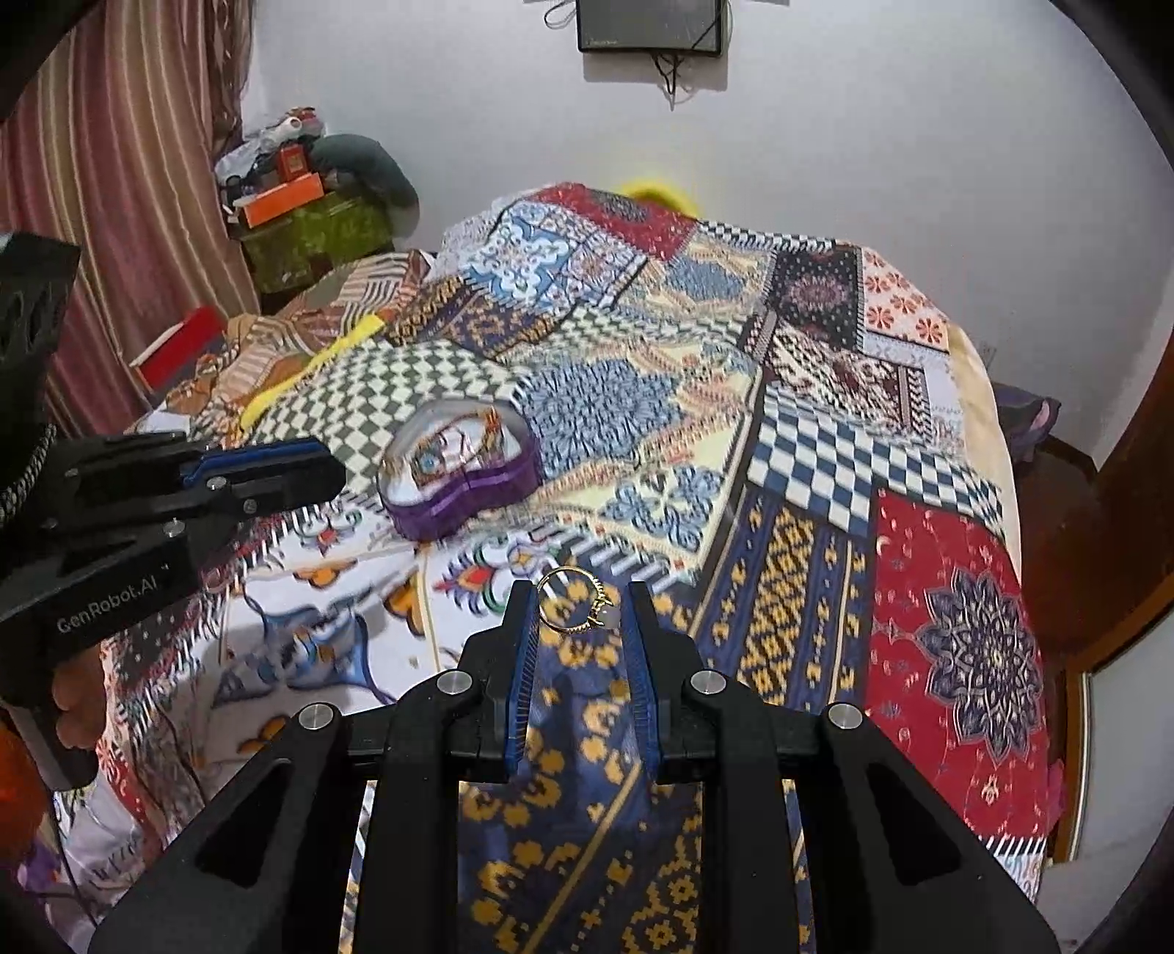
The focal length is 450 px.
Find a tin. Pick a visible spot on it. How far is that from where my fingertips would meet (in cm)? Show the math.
Where the fingertips would meet: at (575, 610), depth ≈ 12.9 cm
Tin: at (459, 478), depth ≈ 25.1 cm
Ahead = object depth - fingertip depth = 25.1 - 12.9 = 12.2 cm
Right of the fingertips ≈ -6.4 cm
Down from the fingertips ≈ -4.1 cm
Straight-line distance = √(ahead² + right² + down²) = √(12.2² + (-6.4)² + (-4.1)²) = 14.4 cm
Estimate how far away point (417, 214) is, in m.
1.470
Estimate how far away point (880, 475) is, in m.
0.250
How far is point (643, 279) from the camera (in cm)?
55.7
